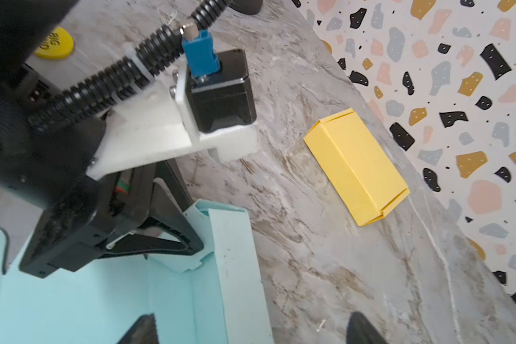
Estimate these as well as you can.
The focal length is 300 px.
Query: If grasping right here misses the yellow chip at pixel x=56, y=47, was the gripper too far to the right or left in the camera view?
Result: right
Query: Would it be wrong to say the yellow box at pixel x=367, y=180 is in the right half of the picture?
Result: no
